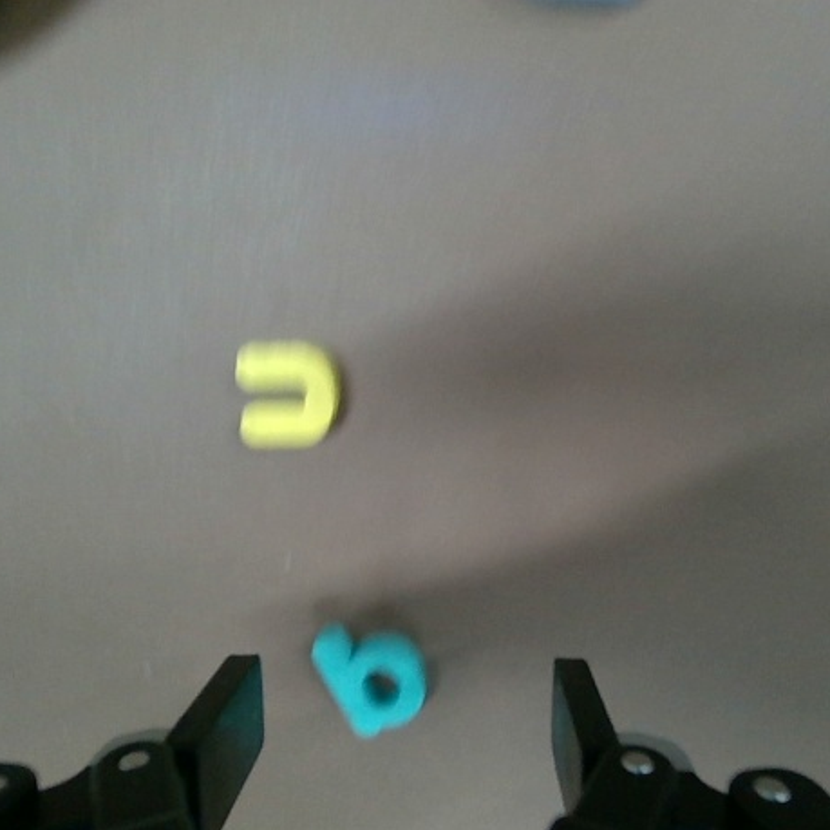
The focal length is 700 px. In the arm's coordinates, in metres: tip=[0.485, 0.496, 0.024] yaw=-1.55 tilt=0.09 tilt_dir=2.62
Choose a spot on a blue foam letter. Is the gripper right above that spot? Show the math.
Blue foam letter: at (375, 677)
Where the gripper would land: (423, 627)
Error right in the picture ≈ -0.013 m
Error up in the picture ≈ -0.013 m
Picture right, in the arm's axes = (cos(yaw), sin(yaw)) = (cos(-1.55), sin(-1.55)) = (0.021, -1.000)
Picture up, in the arm's axes = (-sin(yaw), cos(yaw)) = (1.000, 0.021)
Move = error right × picture right + error up × picture up = -0.013 × (0.021, -1.000) + (-0.013) × (1.000, 0.021) = (-0.013, 0.013) m
Goal = tip + move = (0.485, 0.496) + (-0.013, 0.013) = (0.472, 0.509) m
Distance to move = √((-0.013)² + 0.013²) = 0.018 m
Lined up (within 0.02 m)? 0.018 < 0.02, so yes
